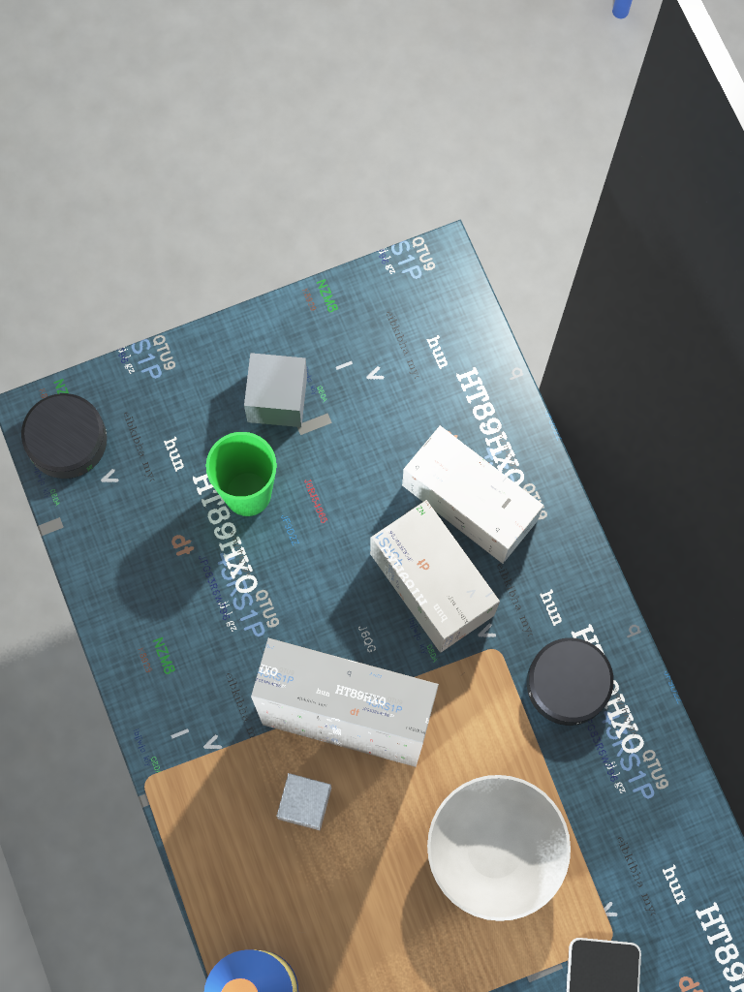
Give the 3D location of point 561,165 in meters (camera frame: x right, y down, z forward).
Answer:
(0.313, -0.548, 2.863)

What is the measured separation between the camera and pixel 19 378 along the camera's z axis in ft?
9.055

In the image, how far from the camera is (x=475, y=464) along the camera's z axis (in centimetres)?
175.1

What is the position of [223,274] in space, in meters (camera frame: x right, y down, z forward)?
(-0.241, -0.359, 2.808)

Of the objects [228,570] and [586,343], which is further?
[586,343]

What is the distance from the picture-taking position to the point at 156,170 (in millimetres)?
2854

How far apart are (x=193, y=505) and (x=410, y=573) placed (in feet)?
0.828

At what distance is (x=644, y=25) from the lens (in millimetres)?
2930

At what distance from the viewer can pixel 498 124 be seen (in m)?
2.881

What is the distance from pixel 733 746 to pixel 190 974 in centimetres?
85.3

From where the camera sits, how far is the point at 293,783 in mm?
1689

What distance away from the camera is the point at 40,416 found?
179.3 centimetres

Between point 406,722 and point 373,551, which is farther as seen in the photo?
point 373,551

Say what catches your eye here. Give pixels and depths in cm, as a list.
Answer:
- box [471, 494]: 174.3 cm

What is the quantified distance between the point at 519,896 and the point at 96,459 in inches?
24.35

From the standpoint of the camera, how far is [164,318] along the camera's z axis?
9.147ft

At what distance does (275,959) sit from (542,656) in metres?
0.416
